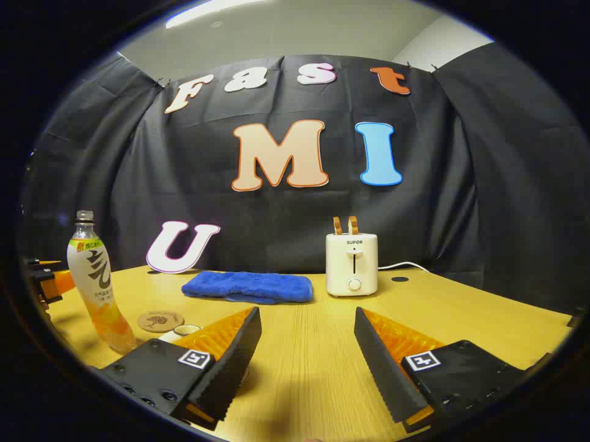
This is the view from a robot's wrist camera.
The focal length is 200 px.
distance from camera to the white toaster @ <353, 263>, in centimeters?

Depth: 43.0cm.

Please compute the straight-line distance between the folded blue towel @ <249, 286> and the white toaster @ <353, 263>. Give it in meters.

They're about 0.252m apart.

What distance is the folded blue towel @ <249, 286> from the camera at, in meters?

Close to 0.439m.

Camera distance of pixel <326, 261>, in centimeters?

It's roughly 47.4cm from the lens.

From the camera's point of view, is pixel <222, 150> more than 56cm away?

yep

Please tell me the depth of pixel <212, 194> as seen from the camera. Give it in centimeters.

It's about 79.1cm away.

